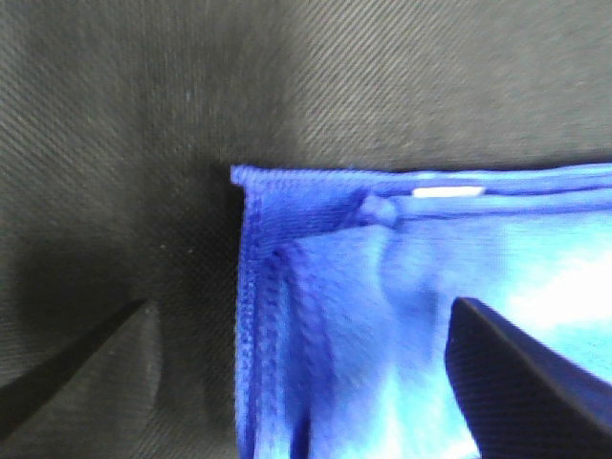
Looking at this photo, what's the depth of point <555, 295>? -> 14.6 centimeters
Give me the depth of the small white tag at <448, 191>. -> 15.0 centimeters
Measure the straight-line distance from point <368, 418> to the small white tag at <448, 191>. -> 7.2 centimeters
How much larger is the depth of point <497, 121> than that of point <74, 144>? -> 3.8 centimeters
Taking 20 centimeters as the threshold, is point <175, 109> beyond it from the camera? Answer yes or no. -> no
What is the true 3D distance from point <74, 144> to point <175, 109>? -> 2.6 centimeters
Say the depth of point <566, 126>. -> 16.6 centimeters
